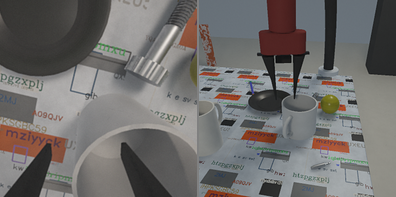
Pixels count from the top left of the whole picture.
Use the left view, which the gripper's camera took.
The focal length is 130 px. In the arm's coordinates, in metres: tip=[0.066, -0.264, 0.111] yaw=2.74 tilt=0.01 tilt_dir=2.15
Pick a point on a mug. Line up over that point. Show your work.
Mug: pixel (147, 143)
Spot straight below the gripper: (84, 108)
Error right in the image ≈ 0.072 m
Error up in the image ≈ -0.040 m
Image right, in the arm's axes = (cos(yaw), sin(yaw)) = (cos(2.74), sin(2.74)) = (-0.920, 0.391)
Image up, in the arm's axes = (-sin(yaw), cos(yaw)) = (-0.391, -0.920)
Move = error right · image right + error up · image up = 0.072 · (-0.920, 0.391) + (-0.040) · (-0.391, -0.920) = (-0.051, 0.065) m
Goal = tip + move = (0.066, -0.264) + (-0.051, 0.065) = (0.015, -0.199) m
Length of the move = √((-0.051)² + 0.065²) = 0.083 m
Lined up to begin with (within 0.02 m)? 0.083 ≥ 0.02, so no
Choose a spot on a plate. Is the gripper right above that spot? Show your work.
Plate: pixel (35, 27)
Spot straight below the gripper: (84, 108)
Error right in the image ≈ -0.050 m
Error up in the image ≈ 0.090 m
Image right, in the arm's axes = (cos(yaw), sin(yaw)) = (cos(2.74), sin(2.74)) = (-0.920, 0.391)
Image up, in the arm's axes = (-sin(yaw), cos(yaw)) = (-0.391, -0.920)
Move = error right · image right + error up · image up = -0.050 · (-0.920, 0.391) + 0.090 · (-0.391, -0.920) = (0.011, -0.102) m
Goal = tip + move = (0.066, -0.264) + (0.011, -0.102) = (0.077, -0.366) m
Length of the move = √(0.011² + (-0.102)²) = 0.103 m
Lined up (within 0.02 m)? 0.103 ≥ 0.02, so no
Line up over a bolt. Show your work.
Bolt: pixel (164, 42)
Spot straight below the gripper: (84, 108)
Error right in the image ≈ 0.071 m
Error up in the image ≈ 0.070 m
Image right, in the arm's axes = (cos(yaw), sin(yaw)) = (cos(2.74), sin(2.74)) = (-0.920, 0.391)
Image up, in the arm's axes = (-sin(yaw), cos(yaw)) = (-0.391, -0.920)
Move = error right · image right + error up · image up = 0.071 · (-0.920, 0.391) + 0.070 · (-0.391, -0.920) = (-0.093, -0.037) m
Goal = tip + move = (0.066, -0.264) + (-0.093, -0.037) = (-0.027, -0.301) m
Length of the move = √((-0.093)² + (-0.037)²) = 0.100 m
Lined up to begin with (within 0.02 m)? 0.100 ≥ 0.02, so no
